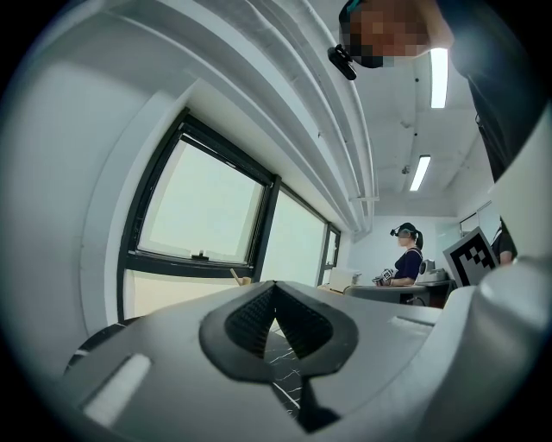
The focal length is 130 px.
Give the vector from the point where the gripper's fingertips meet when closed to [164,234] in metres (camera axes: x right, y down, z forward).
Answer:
(-0.663, 0.045, 0.514)

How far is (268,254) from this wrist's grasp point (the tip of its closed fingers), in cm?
117.4

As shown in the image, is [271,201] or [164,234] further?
[271,201]

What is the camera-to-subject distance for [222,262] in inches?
35.30

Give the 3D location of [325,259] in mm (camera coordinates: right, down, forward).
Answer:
(984, 828, 2415)

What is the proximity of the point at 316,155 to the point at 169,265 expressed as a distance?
1.45 m

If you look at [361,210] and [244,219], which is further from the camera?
[361,210]

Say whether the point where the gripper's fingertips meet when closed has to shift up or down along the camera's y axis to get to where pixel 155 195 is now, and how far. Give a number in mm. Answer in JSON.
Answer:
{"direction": "up", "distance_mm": 179}

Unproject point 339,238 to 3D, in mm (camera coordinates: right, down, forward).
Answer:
(1625, 540, 3111)

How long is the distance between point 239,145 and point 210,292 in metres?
1.11

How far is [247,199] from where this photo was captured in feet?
3.56

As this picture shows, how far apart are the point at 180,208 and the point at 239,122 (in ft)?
2.08

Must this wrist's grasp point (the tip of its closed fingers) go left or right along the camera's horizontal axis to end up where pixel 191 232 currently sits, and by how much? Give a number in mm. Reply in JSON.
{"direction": "left", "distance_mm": 553}

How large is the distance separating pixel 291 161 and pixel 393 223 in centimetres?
391.2

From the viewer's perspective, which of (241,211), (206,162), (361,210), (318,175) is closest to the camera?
(206,162)

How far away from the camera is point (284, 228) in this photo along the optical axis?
1439mm

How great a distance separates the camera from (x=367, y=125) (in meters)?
1.72

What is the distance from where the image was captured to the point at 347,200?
1855mm

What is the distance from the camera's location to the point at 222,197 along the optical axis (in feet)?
2.98

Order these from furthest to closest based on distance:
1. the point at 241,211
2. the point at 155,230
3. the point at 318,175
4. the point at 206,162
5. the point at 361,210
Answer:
1. the point at 361,210
2. the point at 318,175
3. the point at 241,211
4. the point at 206,162
5. the point at 155,230

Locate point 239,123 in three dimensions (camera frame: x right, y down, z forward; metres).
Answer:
(-0.222, -0.576, 0.674)

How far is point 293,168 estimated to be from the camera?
1.05 metres

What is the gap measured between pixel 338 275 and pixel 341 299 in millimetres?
1626

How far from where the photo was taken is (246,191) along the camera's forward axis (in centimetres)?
106.8

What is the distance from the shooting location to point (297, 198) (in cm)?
157.6

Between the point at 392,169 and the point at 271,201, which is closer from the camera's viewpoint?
the point at 271,201

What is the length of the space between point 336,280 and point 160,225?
174.1 centimetres
